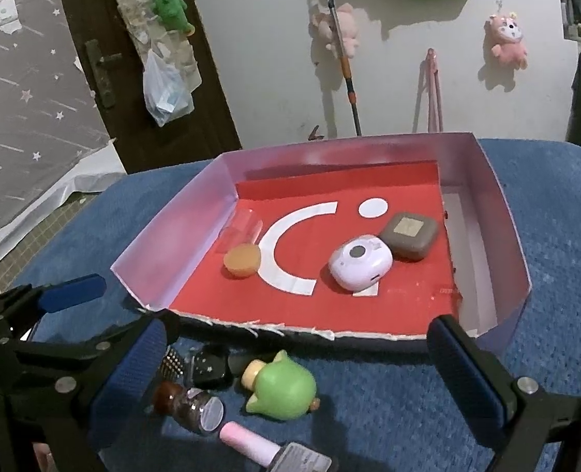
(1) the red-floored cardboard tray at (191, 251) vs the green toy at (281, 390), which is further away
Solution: Between the green toy at (281, 390) and the red-floored cardboard tray at (191, 251), the one that lies farther from the camera is the red-floored cardboard tray.
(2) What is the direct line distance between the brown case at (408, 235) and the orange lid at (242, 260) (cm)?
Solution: The straight-line distance between the brown case at (408, 235) and the orange lid at (242, 260) is 15.5 centimeters.
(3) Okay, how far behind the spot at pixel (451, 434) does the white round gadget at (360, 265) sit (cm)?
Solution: Relative to the spot at pixel (451, 434), the white round gadget at (360, 265) is further back by 10.3 centimeters.
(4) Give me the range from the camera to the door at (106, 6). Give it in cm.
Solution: Relative to the camera, the door at (106, 6) sits at a depth of 77.7 centimeters.
